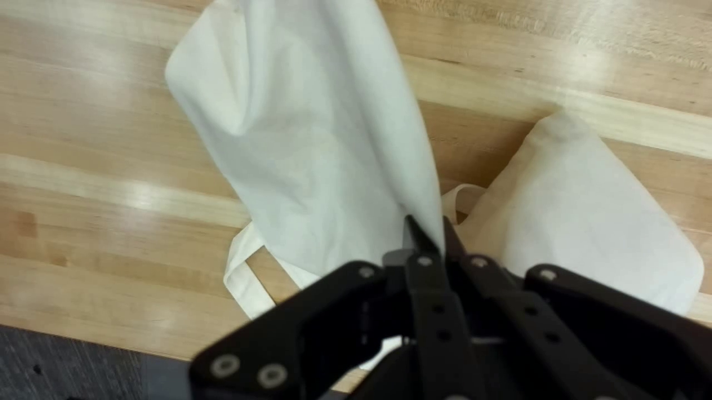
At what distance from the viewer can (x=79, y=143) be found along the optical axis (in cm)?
30.8

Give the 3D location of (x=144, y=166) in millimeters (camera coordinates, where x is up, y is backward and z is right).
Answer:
(25, -314, -163)

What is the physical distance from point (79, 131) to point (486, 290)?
317mm

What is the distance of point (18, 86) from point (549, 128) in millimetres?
365

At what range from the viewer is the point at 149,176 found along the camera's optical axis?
12.51 inches

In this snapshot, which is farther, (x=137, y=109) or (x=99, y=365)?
(x=99, y=365)

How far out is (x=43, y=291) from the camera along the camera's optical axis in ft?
1.26

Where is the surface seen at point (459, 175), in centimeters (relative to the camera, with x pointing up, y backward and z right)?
(1.7, -29.6, 7.5)

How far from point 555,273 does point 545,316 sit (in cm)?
2.9

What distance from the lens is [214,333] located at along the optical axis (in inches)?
15.43

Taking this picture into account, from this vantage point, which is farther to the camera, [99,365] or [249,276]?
[99,365]

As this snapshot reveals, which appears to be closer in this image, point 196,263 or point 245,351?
point 245,351

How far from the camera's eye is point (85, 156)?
1.025 feet

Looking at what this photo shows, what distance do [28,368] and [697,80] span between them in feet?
9.08

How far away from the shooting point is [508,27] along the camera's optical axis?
249 mm

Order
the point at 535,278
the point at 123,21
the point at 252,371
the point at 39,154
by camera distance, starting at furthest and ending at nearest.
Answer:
the point at 39,154 → the point at 123,21 → the point at 535,278 → the point at 252,371

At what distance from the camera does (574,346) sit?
0.275 ft

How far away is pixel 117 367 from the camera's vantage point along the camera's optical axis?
200.6 cm

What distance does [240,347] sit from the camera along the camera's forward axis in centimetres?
8.8

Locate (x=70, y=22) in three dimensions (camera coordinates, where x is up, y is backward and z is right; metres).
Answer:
(0.116, -0.267, -0.187)

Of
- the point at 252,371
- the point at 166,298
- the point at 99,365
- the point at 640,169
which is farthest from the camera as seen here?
the point at 99,365

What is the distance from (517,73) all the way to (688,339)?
20.4 centimetres

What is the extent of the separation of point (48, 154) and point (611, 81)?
405 millimetres
